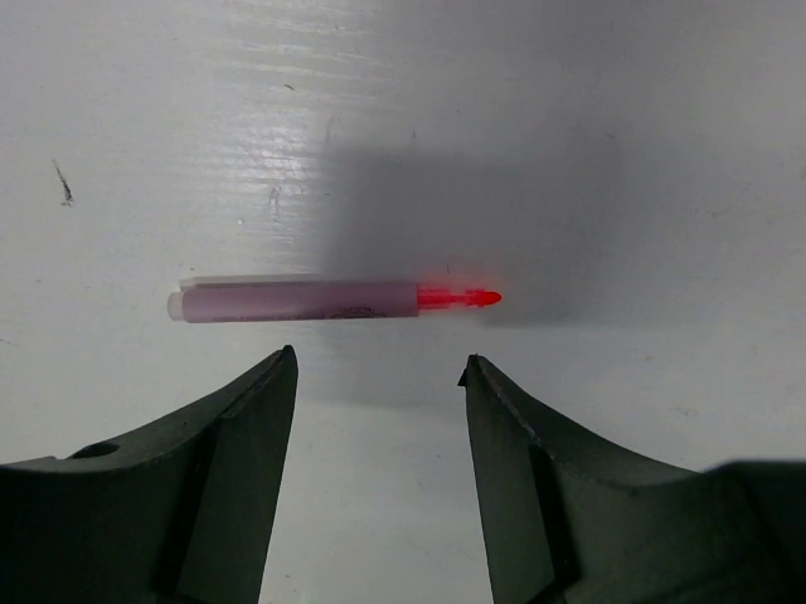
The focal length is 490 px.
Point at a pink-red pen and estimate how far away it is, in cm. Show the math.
Position in the image: (329, 301)
Endpoints: (167, 304), (499, 294)
Apparent span = √((499 − 167)² + (304 − 294)²) = 332 px
Real span ≈ 10.8 cm
Distance = focal length × real span / apparent span = 490 × 10.8 / 332 = 15.9 cm
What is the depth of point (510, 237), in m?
0.15
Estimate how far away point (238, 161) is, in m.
0.14
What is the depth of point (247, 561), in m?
0.10
